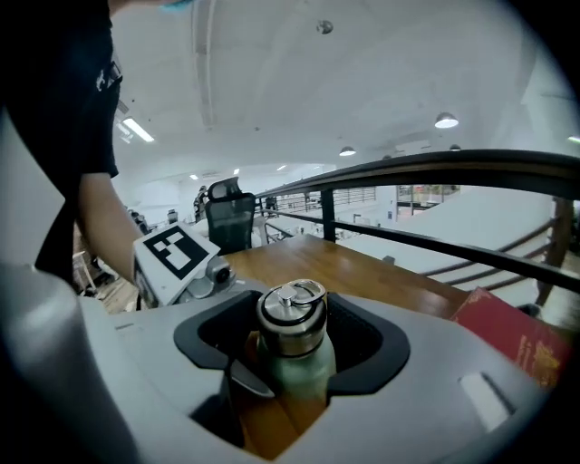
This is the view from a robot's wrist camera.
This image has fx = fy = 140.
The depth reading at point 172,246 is 115 mm.
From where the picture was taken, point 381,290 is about 242 mm away.
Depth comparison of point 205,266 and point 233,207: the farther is point 233,207.
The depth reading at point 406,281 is 244 mm.
